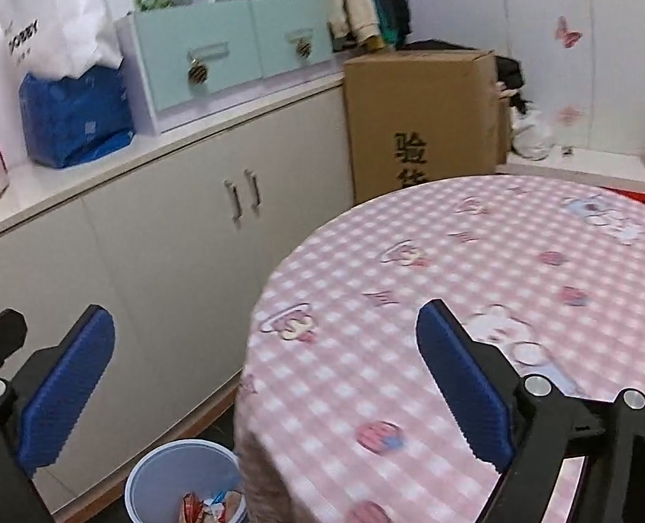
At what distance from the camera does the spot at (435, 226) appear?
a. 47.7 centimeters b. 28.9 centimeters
a
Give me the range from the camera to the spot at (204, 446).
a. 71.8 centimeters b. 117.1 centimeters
a
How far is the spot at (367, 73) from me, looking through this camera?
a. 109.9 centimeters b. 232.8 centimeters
a
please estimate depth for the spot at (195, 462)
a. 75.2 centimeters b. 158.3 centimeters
a
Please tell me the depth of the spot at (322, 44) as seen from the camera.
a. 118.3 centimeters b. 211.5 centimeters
a
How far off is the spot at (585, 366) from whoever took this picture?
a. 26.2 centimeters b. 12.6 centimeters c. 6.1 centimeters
a
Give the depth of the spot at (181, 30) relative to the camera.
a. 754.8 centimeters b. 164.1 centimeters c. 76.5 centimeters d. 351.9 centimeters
c
